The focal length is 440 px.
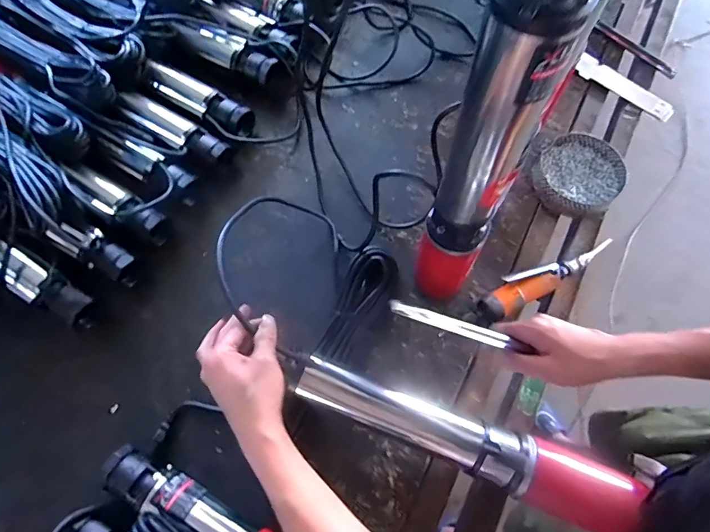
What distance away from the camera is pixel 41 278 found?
64.1 cm

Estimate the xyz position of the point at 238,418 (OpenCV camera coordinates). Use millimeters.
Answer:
(-110, 144, 417)

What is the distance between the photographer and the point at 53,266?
2.168 feet

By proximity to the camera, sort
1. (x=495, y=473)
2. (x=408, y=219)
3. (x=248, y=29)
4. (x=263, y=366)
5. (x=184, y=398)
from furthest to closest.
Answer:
(x=248, y=29) > (x=408, y=219) > (x=184, y=398) > (x=495, y=473) > (x=263, y=366)

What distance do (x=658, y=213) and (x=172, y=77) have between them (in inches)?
82.50

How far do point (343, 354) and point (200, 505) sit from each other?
0.828 feet

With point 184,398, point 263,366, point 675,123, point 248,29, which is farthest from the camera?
point 675,123

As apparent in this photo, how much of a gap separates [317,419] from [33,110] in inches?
25.77

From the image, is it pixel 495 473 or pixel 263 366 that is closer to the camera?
pixel 263 366

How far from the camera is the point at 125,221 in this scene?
2.166ft

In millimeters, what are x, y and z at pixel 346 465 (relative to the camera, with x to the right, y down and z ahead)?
(-11, 264, 584)

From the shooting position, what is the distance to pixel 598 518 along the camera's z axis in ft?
1.742

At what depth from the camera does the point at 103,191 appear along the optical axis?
2.296 ft

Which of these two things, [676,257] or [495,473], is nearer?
[495,473]

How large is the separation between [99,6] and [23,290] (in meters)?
0.538

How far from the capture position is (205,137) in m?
0.732

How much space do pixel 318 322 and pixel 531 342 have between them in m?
0.319

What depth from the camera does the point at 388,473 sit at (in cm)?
58.6

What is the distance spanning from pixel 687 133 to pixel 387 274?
1.960m

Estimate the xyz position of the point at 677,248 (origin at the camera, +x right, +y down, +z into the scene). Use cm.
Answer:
(146.8, -7.8, 196.7)

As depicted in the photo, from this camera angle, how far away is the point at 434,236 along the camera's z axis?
1.703ft

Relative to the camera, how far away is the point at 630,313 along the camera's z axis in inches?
62.63

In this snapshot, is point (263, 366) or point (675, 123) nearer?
point (263, 366)
